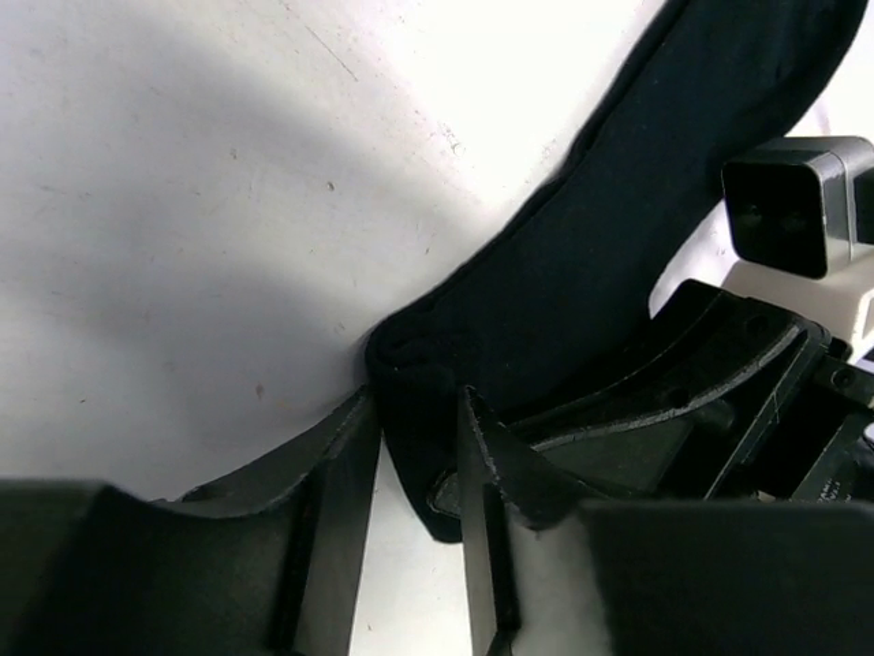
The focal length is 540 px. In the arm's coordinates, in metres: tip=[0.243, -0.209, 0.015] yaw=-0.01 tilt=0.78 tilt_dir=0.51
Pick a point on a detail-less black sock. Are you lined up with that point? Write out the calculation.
Detail-less black sock: at (720, 75)
Where the gripper would land if lowered straight down: (410, 392)
Error right in the picture ≈ 0.137 m
Error up in the picture ≈ 0.075 m
Picture right, in the arm's axes = (cos(yaw), sin(yaw)) = (cos(-0.01), sin(-0.01)) = (1.000, -0.010)
Picture up, in the arm's axes = (-sin(yaw), cos(yaw)) = (0.010, 1.000)
Move = error right · picture right + error up · picture up = 0.137 · (1.000, -0.010) + 0.075 · (0.010, 1.000) = (0.138, 0.074) m
Goal = tip + move = (0.243, -0.209) + (0.138, 0.074) = (0.381, -0.135) m
Length of the move = √(0.138² + 0.074²) = 0.157 m
Lined up (within 0.02 m)? 0.157 ≥ 0.02, so no
